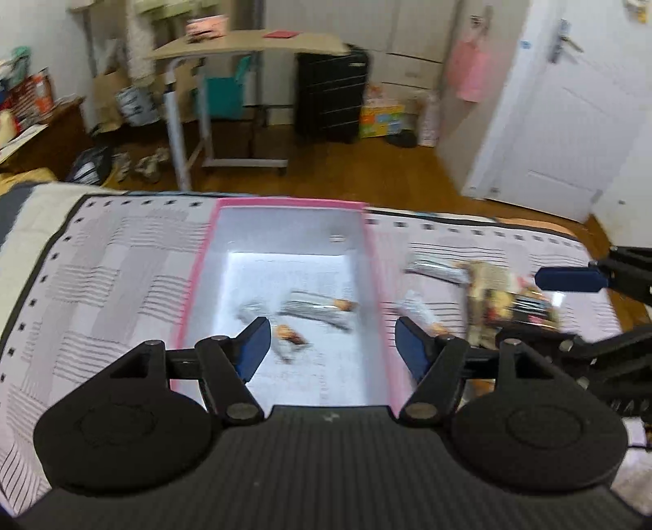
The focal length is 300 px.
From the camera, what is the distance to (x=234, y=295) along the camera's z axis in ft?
1.370

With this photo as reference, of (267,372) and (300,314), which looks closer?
(267,372)

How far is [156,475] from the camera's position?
0.117 ft

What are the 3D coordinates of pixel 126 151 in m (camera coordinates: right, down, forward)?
(-1.099, -0.543, 1.315)

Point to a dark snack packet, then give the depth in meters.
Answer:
[514,306], 0.350 meters

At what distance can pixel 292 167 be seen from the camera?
1389 millimetres

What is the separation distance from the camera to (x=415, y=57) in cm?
142.5

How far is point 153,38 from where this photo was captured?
2.855ft

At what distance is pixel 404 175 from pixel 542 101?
0.801 m

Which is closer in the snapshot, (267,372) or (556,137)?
(267,372)

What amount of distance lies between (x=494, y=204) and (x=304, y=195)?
971mm

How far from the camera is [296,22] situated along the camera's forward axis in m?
1.204

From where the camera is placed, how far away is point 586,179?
1220 millimetres

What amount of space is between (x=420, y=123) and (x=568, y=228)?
1115 millimetres

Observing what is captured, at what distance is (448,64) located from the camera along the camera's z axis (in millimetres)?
1358

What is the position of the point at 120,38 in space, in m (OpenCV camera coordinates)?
(-1.130, -1.155, 1.040)

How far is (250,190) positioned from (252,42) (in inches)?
25.33

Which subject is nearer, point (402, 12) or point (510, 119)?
point (510, 119)
